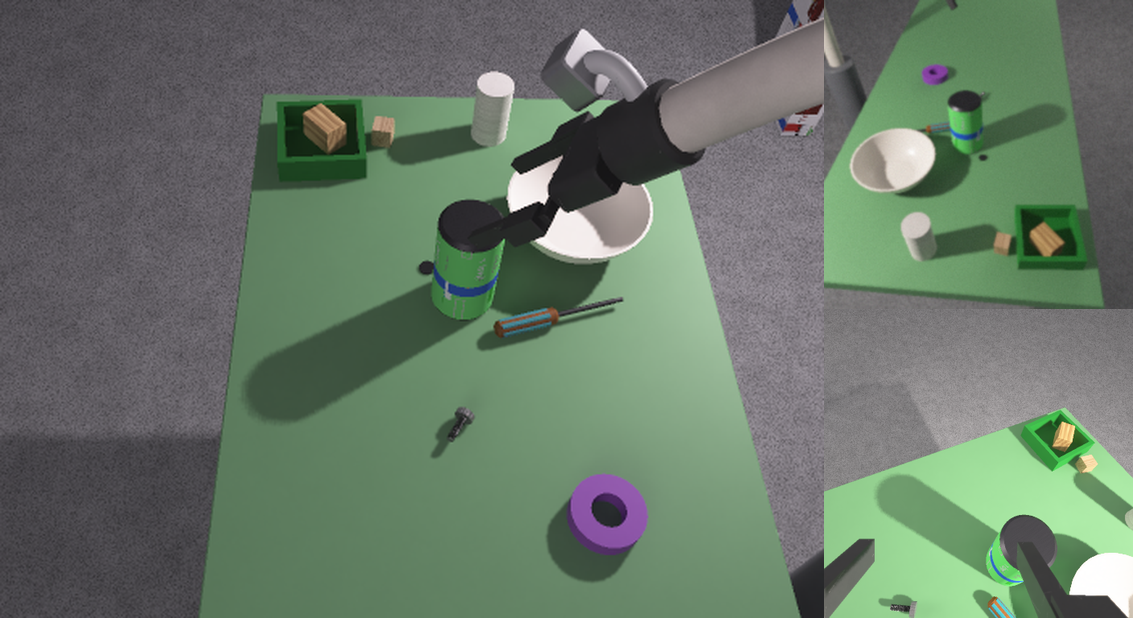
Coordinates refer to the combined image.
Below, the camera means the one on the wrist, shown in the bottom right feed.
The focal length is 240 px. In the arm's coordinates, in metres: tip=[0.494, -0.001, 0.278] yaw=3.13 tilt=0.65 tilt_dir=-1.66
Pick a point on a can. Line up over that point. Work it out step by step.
Can: pixel (1006, 547)
Spot straight below the gripper: (946, 594)
Gap right in the picture ≈ 0.064 m
Gap up in the picture ≈ 0.038 m
Picture right, in the arm's axes = (cos(yaw), sin(yaw)) = (cos(3.13), sin(3.13)) = (-1.000, 0.012)
Picture up, in the arm's axes = (-sin(yaw), cos(yaw)) = (-0.012, -1.000)
Move = gap right × picture right + gap up × picture up = 0.064 × (-1.000, 0.012) + 0.038 × (-0.012, -1.000) = (-0.064, -0.037) m
Goal = tip + move = (0.494, -0.001) + (-0.064, -0.037) = (0.430, -0.038) m
Distance to move = √((-0.064)² + (-0.037)²) = 0.074 m
Lined up to begin with (within 0.02 m)? 0.074 ≥ 0.02, so no
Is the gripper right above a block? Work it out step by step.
Block: pixel (1085, 463)
Spot straight below the gripper: (946, 594)
Gap right in the picture ≈ 0.248 m
Gap up in the picture ≈ 0.222 m
Picture right, in the arm's axes = (cos(yaw), sin(yaw)) = (cos(3.13), sin(3.13)) = (-1.000, 0.012)
Picture up, in the arm's axes = (-sin(yaw), cos(yaw)) = (-0.012, -1.000)
Move = gap right × picture right + gap up × picture up = 0.248 × (-1.000, 0.012) + 0.222 × (-0.012, -1.000) = (-0.251, -0.219) m
Goal = tip + move = (0.494, -0.001) + (-0.251, -0.219) = (0.243, -0.220) m
Distance to move = √((-0.251)² + (-0.219)²) = 0.333 m
Lined up (within 0.02 m)? 0.333 ≥ 0.02, so no
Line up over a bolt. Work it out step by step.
Bolt: pixel (905, 608)
Spot straight below the gripper: (946, 594)
Gap right in the picture ≈ -0.053 m
Gap up in the picture ≈ -0.019 m
Picture right, in the arm's axes = (cos(yaw), sin(yaw)) = (cos(3.13), sin(3.13)) = (-1.000, 0.012)
Picture up, in the arm's axes = (-sin(yaw), cos(yaw)) = (-0.012, -1.000)
Move = gap right × picture right + gap up × picture up = -0.053 × (-1.000, 0.012) + (-0.019) × (-0.012, -1.000) = (0.053, 0.018) m
Goal = tip + move = (0.494, -0.001) + (0.053, 0.018) = (0.547, 0.017) m
Distance to move = √(0.053² + 0.018²) = 0.056 m
Lined up to begin with (within 0.02 m)? 0.056 ≥ 0.02, so no
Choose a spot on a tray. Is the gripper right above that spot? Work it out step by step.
Tray: pixel (1048, 435)
Spot straight below the gripper: (946, 594)
Gap right in the picture ≈ 0.197 m
Gap up in the picture ≈ 0.305 m
Picture right, in the arm's axes = (cos(yaw), sin(yaw)) = (cos(3.13), sin(3.13)) = (-1.000, 0.012)
Picture up, in the arm's axes = (-sin(yaw), cos(yaw)) = (-0.012, -1.000)
Move = gap right × picture right + gap up × picture up = 0.197 × (-1.000, 0.012) + 0.305 × (-0.012, -1.000) = (-0.201, -0.303) m
Goal = tip + move = (0.494, -0.001) + (-0.201, -0.303) = (0.293, -0.304) m
Distance to move = √((-0.201)² + (-0.303)²) = 0.364 m
Lined up (within 0.02 m)? 0.364 ≥ 0.02, so no
